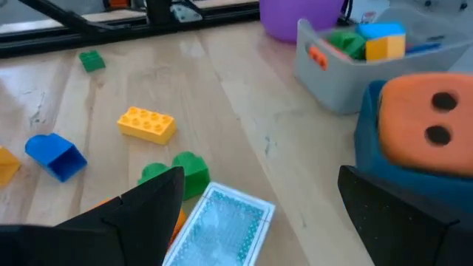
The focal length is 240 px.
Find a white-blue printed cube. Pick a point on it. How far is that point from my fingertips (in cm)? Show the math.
Where the fingertips would meet: at (260, 174), depth ≈ 10.9 cm
White-blue printed cube: at (222, 224), depth ≈ 20.3 cm
Forward = object depth - fingertip depth = 20.3 - 10.9 = 9.4 cm
Right of the fingertips ≈ -2.3 cm
Down from the fingertips ≈ 5.9 cm
Distance = √(forward² + right² + down²) = √(9.4² + (-2.3)² + 5.9²) = 11.3 cm
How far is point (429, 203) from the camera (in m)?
0.068
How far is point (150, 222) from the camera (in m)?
0.074
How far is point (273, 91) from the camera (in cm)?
35.9
